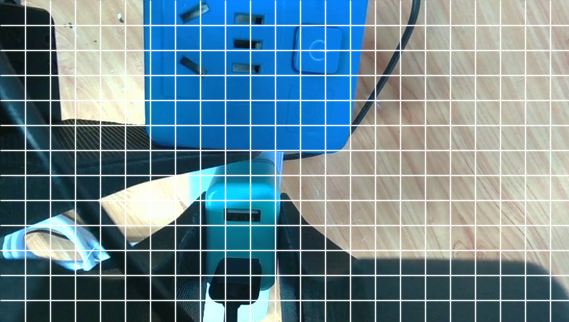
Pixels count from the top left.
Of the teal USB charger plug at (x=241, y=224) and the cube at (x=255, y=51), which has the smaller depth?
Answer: cube
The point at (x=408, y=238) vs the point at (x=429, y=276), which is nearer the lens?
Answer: point at (x=429, y=276)
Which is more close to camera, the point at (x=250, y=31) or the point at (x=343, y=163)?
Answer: point at (x=250, y=31)
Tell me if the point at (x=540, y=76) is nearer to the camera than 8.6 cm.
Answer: Nope.
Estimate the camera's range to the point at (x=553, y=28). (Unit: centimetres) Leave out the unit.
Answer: 16.9
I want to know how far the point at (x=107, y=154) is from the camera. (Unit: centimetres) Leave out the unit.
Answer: 9.2
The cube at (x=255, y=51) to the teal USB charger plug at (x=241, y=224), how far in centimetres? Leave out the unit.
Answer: 5.7
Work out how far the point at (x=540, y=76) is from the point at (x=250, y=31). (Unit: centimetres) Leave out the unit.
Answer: 16.0
